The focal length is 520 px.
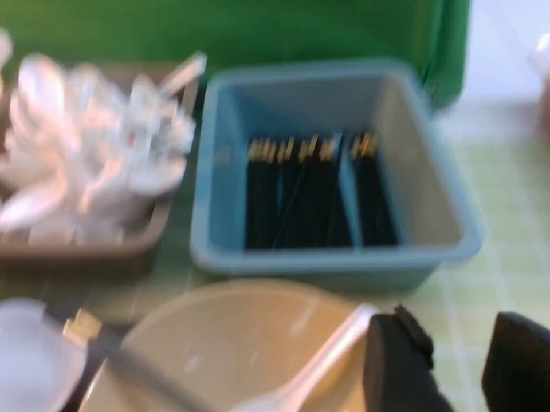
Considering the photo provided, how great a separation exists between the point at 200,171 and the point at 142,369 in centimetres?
18.0

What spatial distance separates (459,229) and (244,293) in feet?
0.550

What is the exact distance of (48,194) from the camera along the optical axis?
464 millimetres

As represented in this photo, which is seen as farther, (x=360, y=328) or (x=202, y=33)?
(x=202, y=33)

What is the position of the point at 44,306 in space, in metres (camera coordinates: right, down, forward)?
(-0.207, 0.090, 0.458)

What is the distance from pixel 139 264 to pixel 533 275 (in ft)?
1.100

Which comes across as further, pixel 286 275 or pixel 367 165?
pixel 367 165

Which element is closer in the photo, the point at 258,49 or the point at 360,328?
the point at 360,328

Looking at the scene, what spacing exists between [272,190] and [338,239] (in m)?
0.095

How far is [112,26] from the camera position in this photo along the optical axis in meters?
0.592

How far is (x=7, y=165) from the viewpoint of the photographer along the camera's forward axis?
0.486 metres

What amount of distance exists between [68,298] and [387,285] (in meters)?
0.284

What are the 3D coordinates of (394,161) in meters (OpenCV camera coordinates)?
(0.121, -0.046, 0.537)

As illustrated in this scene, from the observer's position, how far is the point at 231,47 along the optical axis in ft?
1.983

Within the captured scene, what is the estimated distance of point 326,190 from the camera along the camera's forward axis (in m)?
0.534

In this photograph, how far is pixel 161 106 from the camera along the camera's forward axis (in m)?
0.520

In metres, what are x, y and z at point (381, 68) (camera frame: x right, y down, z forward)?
(0.112, -0.146, 0.559)

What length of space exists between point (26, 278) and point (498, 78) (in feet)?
1.820

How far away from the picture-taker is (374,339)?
9.7 centimetres

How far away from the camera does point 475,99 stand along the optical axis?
24.32 inches

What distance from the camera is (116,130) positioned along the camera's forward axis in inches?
18.02
